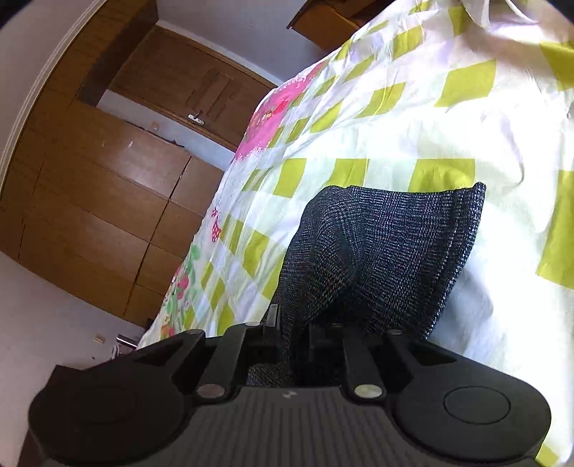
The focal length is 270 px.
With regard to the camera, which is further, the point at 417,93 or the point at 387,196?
the point at 417,93

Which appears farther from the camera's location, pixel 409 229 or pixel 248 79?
pixel 248 79

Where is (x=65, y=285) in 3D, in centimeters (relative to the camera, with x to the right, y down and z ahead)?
(-211.3, 34.1, 186.4)

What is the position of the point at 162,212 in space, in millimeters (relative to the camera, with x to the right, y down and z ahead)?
(-1061, -313, 2074)

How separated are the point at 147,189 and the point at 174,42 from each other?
1777mm

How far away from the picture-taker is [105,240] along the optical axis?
6.353 feet

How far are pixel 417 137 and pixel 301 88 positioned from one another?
0.561 m

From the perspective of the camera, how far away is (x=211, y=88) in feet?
7.873

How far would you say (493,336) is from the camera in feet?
0.277

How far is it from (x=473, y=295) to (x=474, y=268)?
0.044 ft

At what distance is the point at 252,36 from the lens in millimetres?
1934

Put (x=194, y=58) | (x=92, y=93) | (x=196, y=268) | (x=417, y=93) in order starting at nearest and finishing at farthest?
1. (x=417, y=93)
2. (x=196, y=268)
3. (x=92, y=93)
4. (x=194, y=58)

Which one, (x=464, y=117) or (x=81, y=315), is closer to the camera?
(x=464, y=117)

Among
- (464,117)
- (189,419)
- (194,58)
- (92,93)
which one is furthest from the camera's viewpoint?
(194,58)

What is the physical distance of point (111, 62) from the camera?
1743 mm

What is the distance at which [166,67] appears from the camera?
2.156m

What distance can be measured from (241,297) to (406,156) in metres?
0.254

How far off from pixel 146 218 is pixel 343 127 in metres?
2.171

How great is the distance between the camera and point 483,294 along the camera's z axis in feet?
0.318

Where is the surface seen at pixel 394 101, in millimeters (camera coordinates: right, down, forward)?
(106, -147, 223)

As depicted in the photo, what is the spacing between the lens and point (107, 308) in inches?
81.72

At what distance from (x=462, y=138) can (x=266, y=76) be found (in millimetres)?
3068

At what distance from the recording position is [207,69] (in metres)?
2.327
